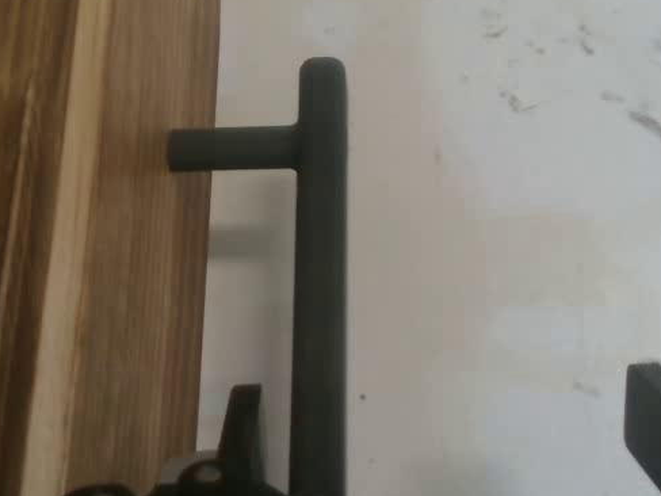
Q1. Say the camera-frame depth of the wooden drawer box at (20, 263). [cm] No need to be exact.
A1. 18 cm

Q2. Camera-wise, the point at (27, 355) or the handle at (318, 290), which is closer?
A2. the point at (27, 355)

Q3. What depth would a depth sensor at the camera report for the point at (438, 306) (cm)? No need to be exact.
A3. 30 cm

